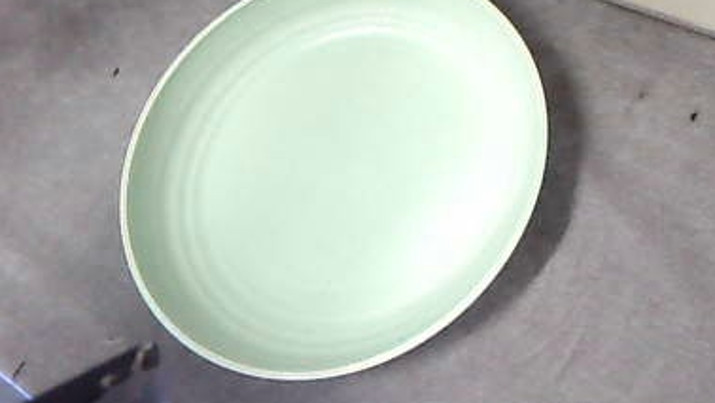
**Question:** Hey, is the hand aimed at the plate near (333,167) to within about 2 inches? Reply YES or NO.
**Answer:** NO

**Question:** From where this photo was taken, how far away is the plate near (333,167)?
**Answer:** 15.4 inches

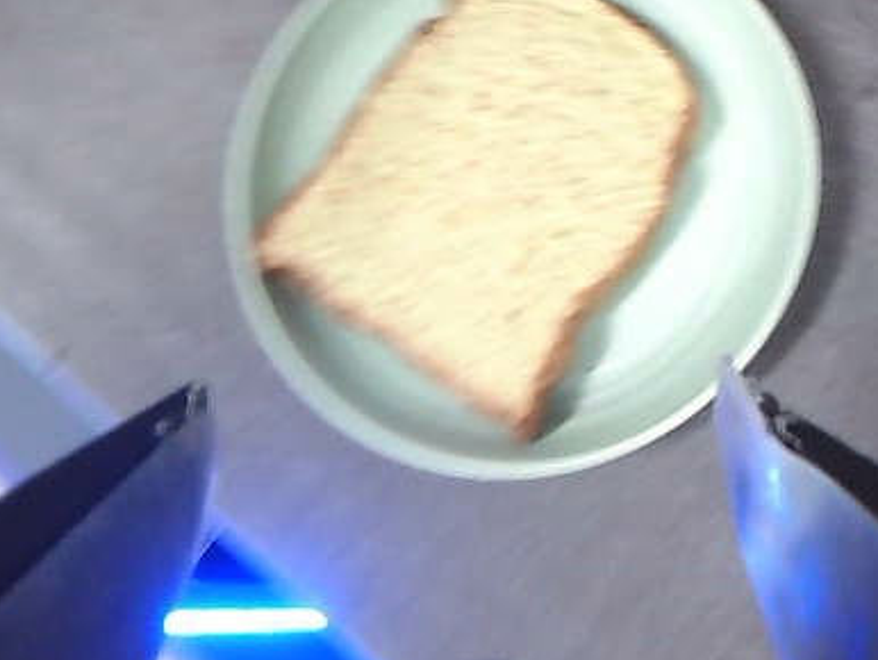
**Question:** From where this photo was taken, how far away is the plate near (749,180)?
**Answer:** 13.3 inches

